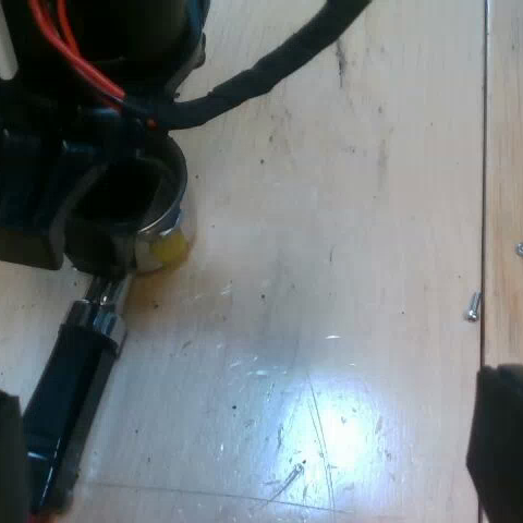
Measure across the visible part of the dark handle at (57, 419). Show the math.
Real size ≈ 2.7 cm
Edges: (26, 409), (89, 430)
Size in pixels = √((89 - 26)² + (430 - 409)²) = 66 px
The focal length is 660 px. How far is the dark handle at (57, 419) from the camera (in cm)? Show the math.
Depth = focal length × real size / size in pixels = 660 × 2.7 / 66 = 27.0 cm
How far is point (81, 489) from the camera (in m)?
0.271
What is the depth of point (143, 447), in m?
0.275
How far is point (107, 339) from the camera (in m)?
0.278
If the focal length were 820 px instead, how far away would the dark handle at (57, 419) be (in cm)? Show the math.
Depth = focal length × real size / size in pixels = 820 × 2.7 / 66 = 33.5 cm
